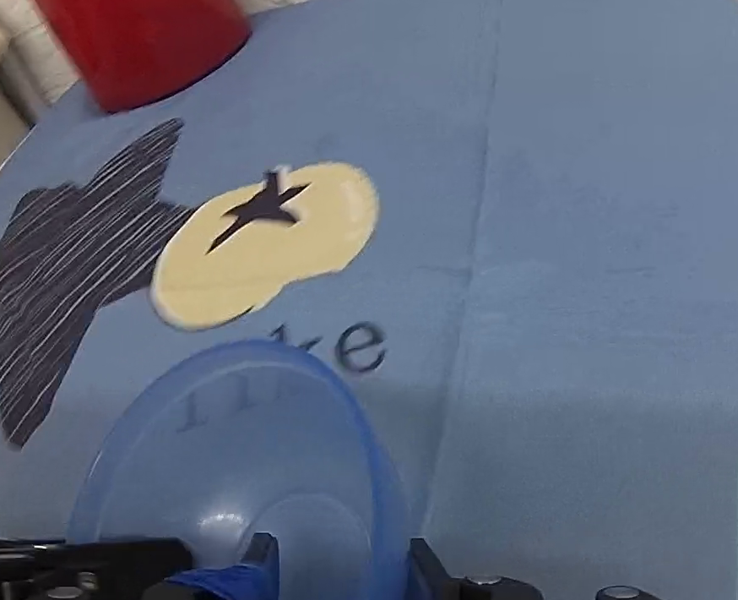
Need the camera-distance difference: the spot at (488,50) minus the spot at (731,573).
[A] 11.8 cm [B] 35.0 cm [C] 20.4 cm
C

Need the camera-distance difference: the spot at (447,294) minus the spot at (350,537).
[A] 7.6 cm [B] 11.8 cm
A

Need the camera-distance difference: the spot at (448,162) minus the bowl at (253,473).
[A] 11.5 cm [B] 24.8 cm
A

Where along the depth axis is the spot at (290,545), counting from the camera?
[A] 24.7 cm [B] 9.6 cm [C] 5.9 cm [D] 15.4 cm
D

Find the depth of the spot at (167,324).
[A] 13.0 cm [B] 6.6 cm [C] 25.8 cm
C

